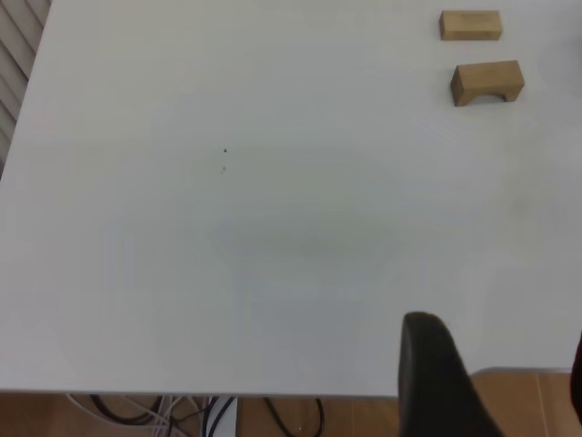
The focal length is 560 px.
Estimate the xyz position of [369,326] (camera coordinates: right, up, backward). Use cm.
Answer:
(6.3, -8.7, -48.1)

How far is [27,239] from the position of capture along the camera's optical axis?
0.525 metres

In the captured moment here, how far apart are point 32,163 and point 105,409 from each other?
2.252 ft

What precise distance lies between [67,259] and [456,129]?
1.298 feet

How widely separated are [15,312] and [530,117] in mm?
524

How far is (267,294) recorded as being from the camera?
49.6cm

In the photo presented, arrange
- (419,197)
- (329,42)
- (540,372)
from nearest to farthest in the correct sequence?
1. (540,372)
2. (419,197)
3. (329,42)

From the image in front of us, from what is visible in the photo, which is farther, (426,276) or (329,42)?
(329,42)

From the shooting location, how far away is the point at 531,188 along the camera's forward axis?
21.06 inches

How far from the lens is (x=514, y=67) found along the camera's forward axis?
1.840 ft

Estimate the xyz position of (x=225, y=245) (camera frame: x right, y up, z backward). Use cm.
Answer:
(-6.7, -1.9, -51.8)

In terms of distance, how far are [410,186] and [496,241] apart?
94 millimetres

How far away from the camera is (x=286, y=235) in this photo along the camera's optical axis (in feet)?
1.708

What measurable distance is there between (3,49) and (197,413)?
0.704m

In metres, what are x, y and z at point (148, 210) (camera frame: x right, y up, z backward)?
(-0.142, 0.014, -0.535)

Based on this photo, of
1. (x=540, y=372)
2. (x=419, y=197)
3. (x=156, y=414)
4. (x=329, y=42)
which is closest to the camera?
(x=540, y=372)

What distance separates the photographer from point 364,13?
63.6cm

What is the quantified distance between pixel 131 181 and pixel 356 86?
9.91 inches

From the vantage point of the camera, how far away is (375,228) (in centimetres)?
52.1

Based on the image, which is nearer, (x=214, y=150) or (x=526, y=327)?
(x=526, y=327)

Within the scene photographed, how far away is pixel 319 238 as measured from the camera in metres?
0.518

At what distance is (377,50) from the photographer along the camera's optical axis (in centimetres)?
61.2

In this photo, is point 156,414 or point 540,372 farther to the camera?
point 156,414
